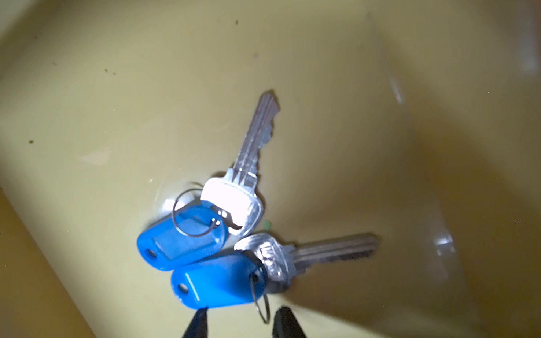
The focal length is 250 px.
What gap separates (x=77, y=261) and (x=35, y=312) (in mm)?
32

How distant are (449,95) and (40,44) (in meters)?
0.151

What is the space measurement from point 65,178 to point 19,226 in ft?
0.164

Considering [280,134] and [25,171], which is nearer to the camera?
[280,134]

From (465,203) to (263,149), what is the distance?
65 mm

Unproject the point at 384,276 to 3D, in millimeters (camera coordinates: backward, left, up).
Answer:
(-94, -41, -37)

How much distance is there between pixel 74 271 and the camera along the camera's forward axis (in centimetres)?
12.7

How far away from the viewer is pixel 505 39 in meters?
0.076

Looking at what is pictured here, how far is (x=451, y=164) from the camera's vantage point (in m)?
0.082

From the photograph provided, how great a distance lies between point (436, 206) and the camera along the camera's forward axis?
8.7 cm

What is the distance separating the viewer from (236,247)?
0.101 metres

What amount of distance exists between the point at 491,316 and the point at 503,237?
0.027m

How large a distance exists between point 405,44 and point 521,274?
0.246ft

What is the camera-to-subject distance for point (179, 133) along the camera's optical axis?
0.310 feet

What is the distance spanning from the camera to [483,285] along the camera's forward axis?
3.44 inches

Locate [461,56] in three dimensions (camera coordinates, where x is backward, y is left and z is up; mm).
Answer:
(-78, -53, 29)

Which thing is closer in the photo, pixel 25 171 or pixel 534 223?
pixel 534 223

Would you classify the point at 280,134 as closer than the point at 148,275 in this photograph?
Yes

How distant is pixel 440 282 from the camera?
9.1cm

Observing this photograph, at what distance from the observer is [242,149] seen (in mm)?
91

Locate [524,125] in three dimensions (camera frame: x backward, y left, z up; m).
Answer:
(-0.079, -0.070, 0.011)
